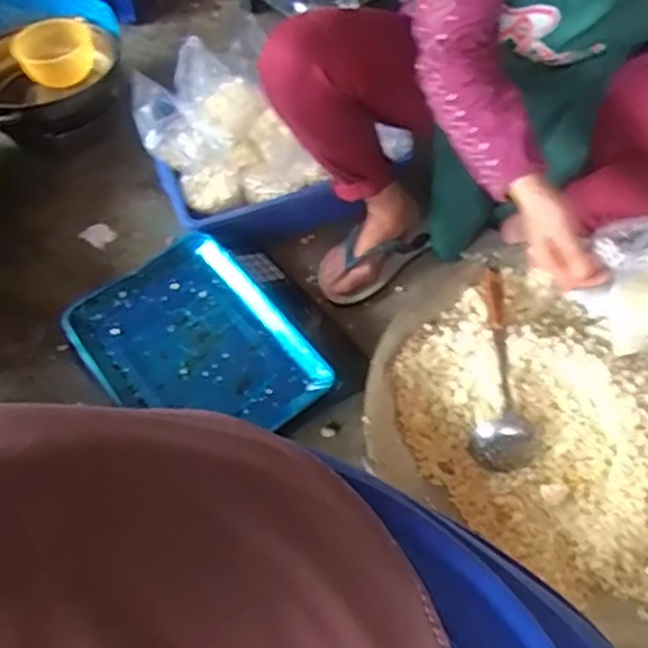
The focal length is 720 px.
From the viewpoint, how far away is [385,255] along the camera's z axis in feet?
3.693

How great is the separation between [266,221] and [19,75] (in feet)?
1.891

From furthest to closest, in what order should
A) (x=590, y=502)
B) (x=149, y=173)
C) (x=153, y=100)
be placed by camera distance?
(x=149, y=173)
(x=153, y=100)
(x=590, y=502)

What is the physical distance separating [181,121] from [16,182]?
1.186 feet

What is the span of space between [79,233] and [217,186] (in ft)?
0.886

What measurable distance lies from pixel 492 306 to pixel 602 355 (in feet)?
0.498

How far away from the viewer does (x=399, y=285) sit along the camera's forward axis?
1.122 metres

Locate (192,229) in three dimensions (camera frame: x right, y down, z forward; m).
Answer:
(-0.195, -0.141, 1.075)

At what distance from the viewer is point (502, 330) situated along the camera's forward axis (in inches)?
37.36

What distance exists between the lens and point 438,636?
16.3 cm

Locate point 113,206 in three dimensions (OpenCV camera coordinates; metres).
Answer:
(-0.357, -0.201, 1.227)

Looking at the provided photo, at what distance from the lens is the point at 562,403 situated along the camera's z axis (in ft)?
3.035

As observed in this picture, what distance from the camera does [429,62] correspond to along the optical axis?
850mm

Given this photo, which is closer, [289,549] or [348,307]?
[289,549]

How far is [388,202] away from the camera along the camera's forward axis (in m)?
1.112

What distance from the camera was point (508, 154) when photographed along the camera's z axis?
0.776 metres

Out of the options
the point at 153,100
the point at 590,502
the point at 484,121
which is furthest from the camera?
the point at 153,100

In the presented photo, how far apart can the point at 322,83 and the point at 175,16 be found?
0.820 m

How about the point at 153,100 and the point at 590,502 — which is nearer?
the point at 590,502

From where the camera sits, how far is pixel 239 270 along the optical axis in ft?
3.381

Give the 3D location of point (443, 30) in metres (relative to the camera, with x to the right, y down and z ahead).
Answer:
(0.137, -0.338, 0.823)

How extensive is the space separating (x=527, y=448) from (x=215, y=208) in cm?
57.7

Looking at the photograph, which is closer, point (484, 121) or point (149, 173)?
point (484, 121)
